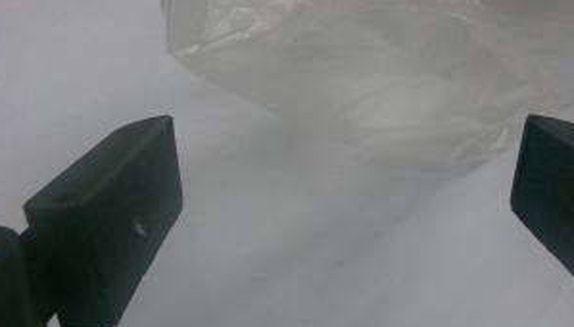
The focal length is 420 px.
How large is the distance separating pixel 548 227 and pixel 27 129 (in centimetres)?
24.1

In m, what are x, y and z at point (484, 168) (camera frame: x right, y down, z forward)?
(0.117, 0.003, 0.237)

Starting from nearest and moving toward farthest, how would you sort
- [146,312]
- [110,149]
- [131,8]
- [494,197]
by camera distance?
[110,149] → [146,312] → [494,197] → [131,8]

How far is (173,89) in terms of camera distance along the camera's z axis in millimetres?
261

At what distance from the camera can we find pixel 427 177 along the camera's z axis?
0.228 m

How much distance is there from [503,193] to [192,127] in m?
0.179

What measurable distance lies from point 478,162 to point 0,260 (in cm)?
23.6

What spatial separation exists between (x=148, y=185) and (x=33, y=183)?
149mm

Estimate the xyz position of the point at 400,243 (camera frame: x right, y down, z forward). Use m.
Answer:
(0.055, 0.038, 0.197)

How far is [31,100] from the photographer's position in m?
0.243

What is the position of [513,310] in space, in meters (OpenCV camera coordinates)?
(0.101, 0.065, 0.178)

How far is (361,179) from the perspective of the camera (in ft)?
0.734

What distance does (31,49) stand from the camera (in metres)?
0.275

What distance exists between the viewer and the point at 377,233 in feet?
0.658

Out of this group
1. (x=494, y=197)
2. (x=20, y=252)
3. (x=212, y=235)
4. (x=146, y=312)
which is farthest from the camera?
(x=494, y=197)

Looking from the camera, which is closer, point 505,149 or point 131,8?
point 505,149

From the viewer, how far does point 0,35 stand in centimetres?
28.3

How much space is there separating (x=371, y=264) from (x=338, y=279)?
1.8 centimetres

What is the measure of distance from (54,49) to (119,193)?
0.246 meters

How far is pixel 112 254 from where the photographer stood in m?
0.075

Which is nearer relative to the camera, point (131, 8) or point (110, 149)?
point (110, 149)

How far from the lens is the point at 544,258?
7.77 inches

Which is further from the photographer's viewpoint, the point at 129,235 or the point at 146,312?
the point at 146,312
